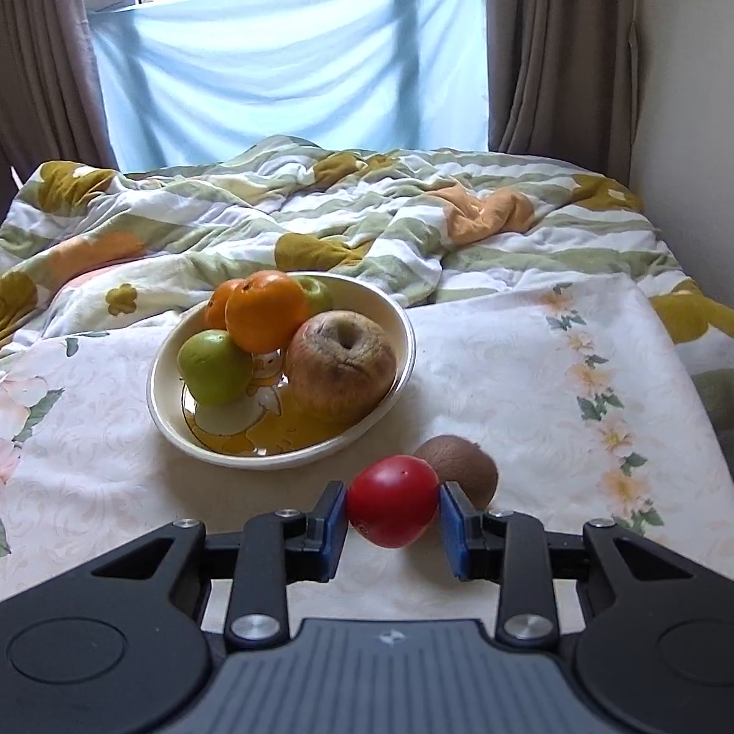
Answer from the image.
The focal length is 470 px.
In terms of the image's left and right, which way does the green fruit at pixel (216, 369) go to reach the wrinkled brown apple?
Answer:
Right.
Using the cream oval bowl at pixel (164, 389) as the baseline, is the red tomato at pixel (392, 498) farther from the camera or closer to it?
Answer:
Closer.
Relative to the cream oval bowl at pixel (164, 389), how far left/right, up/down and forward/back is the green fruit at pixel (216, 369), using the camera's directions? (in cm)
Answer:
Right: 5.0 cm, up: 1.4 cm and back: 1.8 cm.
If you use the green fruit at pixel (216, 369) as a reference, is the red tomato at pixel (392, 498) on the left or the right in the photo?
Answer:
Right.
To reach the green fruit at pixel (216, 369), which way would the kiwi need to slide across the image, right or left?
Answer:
Left.
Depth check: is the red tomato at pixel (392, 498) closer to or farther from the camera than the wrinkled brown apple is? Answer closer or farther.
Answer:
Closer.
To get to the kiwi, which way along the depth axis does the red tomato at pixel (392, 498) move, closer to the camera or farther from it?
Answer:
Farther.
